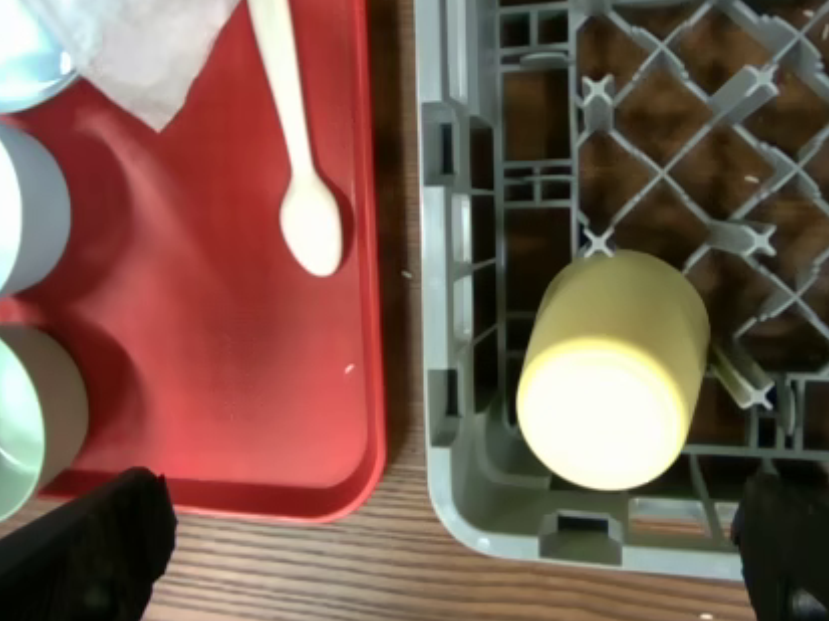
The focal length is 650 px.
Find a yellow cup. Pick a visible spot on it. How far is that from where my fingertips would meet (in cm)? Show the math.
Where the fingertips would meet: at (447, 503), depth ≈ 9.5 cm
Yellow cup: at (613, 368), depth ≈ 21.1 cm
Ahead = object depth - fingertip depth = 21.1 - 9.5 = 11.6 cm
Right of the fingertips ≈ 5.3 cm
Down from the fingertips ≈ -0.1 cm
Straight-line distance = √(ahead² + right² + down²) = √(11.6² + 5.3² + (-0.1)²) = 12.8 cm
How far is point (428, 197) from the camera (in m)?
0.231
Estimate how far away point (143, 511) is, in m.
0.087
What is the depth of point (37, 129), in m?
0.387
